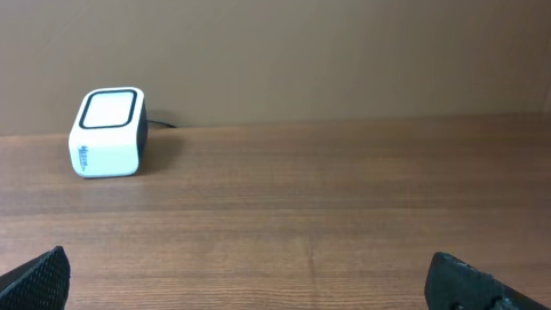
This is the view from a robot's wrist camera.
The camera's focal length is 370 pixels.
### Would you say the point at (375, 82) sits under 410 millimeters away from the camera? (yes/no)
No

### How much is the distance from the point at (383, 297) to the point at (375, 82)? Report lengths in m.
About 0.387 meters

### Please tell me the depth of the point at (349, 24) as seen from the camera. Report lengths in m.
About 0.568 meters

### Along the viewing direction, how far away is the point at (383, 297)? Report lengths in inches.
About 12.6 inches

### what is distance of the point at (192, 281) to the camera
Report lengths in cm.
About 33.1 centimeters

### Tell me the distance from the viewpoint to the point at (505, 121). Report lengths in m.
About 0.628 meters

